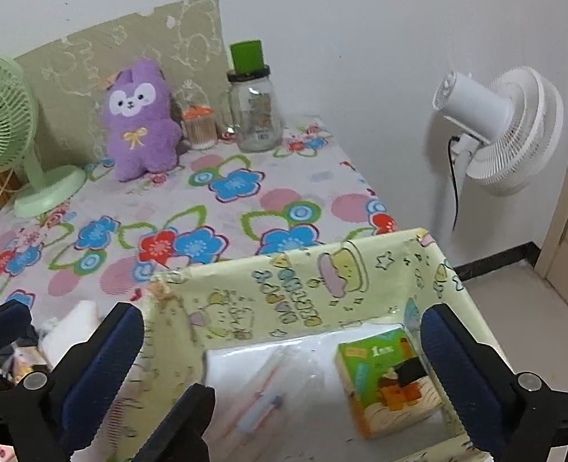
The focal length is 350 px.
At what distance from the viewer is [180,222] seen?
448 millimetres

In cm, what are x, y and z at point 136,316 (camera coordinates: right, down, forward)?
(-4.9, 2.9, 10.8)

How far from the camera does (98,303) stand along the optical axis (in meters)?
0.344

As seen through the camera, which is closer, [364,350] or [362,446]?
[362,446]

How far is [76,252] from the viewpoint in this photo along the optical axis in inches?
16.67

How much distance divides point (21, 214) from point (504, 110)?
0.960 meters

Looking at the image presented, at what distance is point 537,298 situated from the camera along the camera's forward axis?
1054 mm

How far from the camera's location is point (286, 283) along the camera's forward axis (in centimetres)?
23.7

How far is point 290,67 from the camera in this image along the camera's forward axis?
25.32 inches

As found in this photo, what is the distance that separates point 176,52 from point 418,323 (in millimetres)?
617

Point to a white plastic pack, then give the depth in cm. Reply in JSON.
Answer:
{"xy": [262, 382], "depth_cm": 24.9}

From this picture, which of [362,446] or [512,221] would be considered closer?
[362,446]

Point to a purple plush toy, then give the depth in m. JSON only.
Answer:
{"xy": [140, 121], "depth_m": 0.540}

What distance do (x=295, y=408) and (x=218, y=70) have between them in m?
0.606

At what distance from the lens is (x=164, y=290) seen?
0.731ft

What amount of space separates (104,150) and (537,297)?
1.468 m

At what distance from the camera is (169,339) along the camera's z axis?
0.215 meters

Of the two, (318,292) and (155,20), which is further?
(155,20)

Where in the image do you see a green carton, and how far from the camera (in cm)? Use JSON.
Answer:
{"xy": [392, 388], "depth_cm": 20.7}

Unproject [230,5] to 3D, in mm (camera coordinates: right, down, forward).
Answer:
(-99, -418, 551)

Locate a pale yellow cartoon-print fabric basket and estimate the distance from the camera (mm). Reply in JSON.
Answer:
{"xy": [284, 303], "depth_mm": 246}
